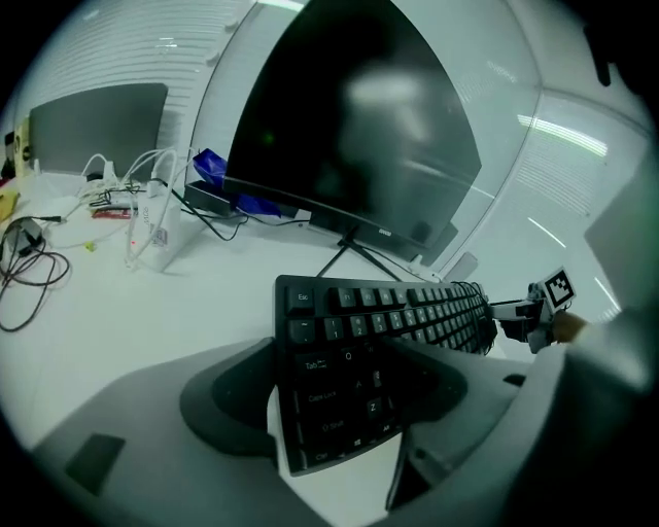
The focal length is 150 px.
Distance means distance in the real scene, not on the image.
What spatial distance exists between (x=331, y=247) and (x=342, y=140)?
252 mm

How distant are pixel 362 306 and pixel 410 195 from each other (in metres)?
0.284

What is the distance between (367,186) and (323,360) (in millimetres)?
243

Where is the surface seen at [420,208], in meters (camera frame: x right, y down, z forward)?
(0.218, -0.131, 0.327)

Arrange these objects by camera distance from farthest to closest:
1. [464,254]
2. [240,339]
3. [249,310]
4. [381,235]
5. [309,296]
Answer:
[464,254] > [381,235] > [249,310] > [240,339] > [309,296]

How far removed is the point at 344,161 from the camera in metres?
0.190

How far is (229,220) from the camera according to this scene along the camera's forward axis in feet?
0.929

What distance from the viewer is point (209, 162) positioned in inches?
7.66

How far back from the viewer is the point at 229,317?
0.159 m

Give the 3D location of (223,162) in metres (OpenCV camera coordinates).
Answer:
(-0.181, -0.176, 0.211)

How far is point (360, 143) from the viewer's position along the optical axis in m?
0.181

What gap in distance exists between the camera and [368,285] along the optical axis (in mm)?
120

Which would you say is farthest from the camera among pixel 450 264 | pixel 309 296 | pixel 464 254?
pixel 450 264

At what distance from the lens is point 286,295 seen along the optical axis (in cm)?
10.2

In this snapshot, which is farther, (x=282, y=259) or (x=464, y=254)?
(x=464, y=254)

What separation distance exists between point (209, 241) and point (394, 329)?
289 mm

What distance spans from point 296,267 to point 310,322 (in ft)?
0.624

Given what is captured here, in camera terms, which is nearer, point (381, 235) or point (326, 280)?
point (326, 280)

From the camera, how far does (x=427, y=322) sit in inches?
5.03

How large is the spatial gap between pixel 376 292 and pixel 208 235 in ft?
0.922

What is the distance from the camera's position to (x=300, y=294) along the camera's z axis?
0.338ft

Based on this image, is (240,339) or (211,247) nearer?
(240,339)

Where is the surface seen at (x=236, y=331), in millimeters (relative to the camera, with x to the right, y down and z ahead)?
(-104, 78, 152)
